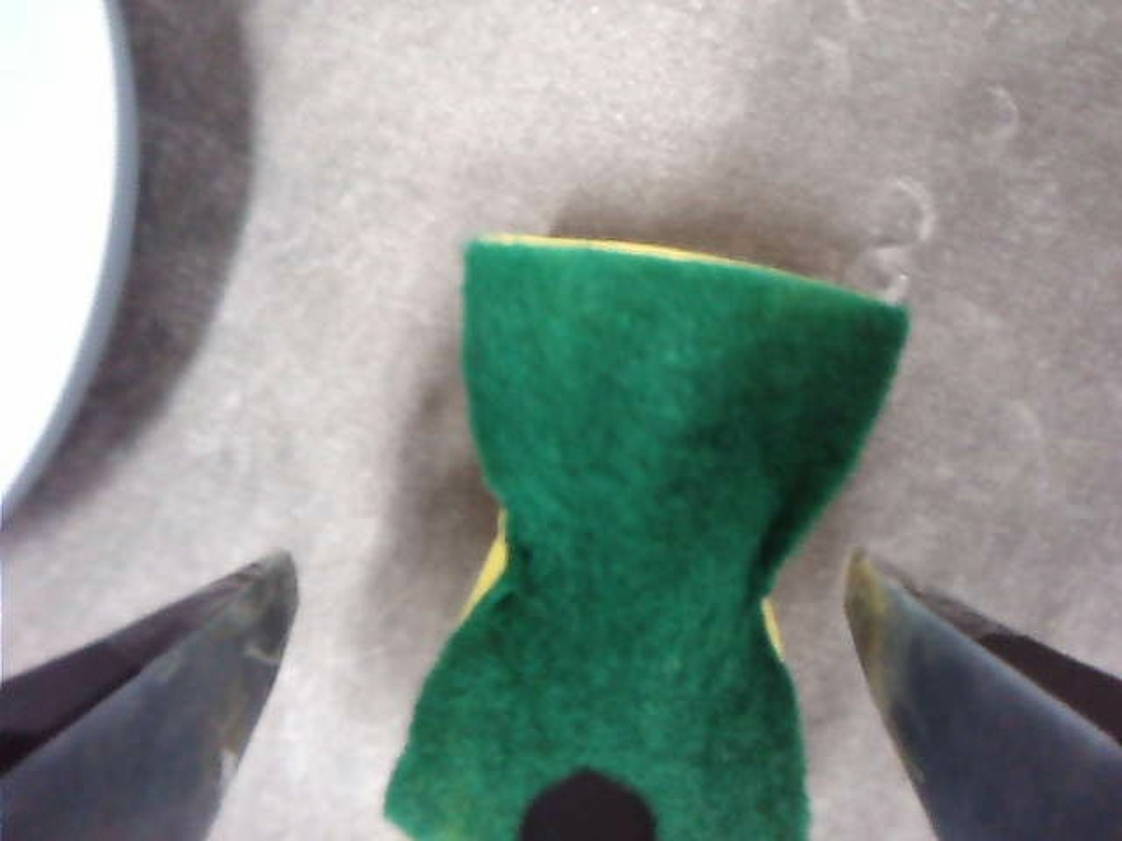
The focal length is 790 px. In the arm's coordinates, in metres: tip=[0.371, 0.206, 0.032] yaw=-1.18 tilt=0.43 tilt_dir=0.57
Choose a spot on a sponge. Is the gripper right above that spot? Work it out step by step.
Sponge: at (675, 403)
Going straight down, the gripper lands at: (574, 570)
Gap right in the image ≈ 0.016 m
Gap up in the image ≈ 0.028 m
Image right, in the arm's axes = (cos(yaw), sin(yaw)) = (cos(-1.18), sin(-1.18)) = (0.381, -0.925)
Image up, in the arm's axes = (-sin(yaw), cos(yaw)) = (0.925, 0.381)
Move = gap right × image right + gap up × image up = 0.016 × (0.381, -0.925) + 0.028 × (0.925, 0.381) = (0.032, -0.004) m
Goal = tip + move = (0.371, 0.206) + (0.032, -0.004) = (0.403, 0.202) m
Distance to move = √(0.032² + (-0.004)²) = 0.032 m
Lined up (within 0.02 m)? 0.032 ≥ 0.02, so no
